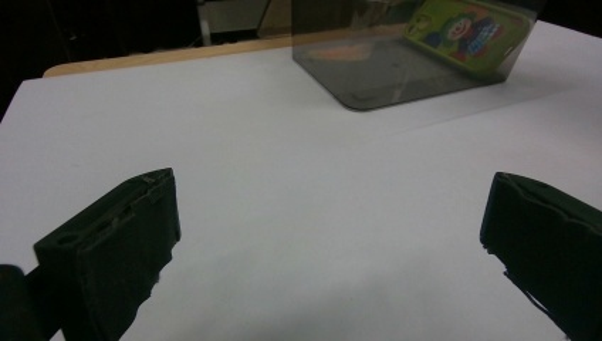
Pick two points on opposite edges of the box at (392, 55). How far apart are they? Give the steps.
Actual size ≈ 25.3 cm
Edge pixels: (293, 55), (517, 55)
Size in the image = 517 − 293 = 224 px
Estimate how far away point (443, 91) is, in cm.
32.9
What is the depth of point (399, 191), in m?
0.221
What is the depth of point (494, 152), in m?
0.258
